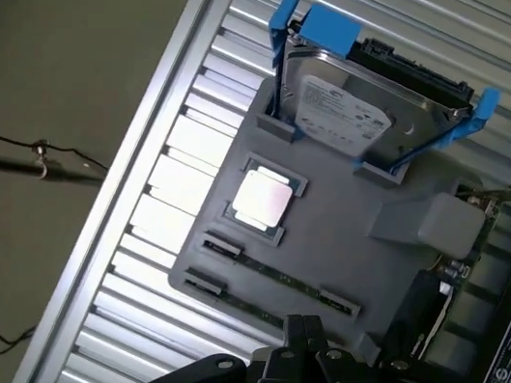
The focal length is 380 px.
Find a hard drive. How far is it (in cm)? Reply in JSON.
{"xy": [347, 107], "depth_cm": 23.4}
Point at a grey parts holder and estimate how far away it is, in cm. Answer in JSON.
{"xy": [351, 260], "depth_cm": 33.4}
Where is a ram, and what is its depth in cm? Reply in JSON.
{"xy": [275, 275], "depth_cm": 33.2}
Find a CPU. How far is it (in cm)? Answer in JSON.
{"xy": [261, 200], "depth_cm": 32.2}
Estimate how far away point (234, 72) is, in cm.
34.7
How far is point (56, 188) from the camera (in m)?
1.219
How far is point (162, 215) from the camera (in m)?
0.346
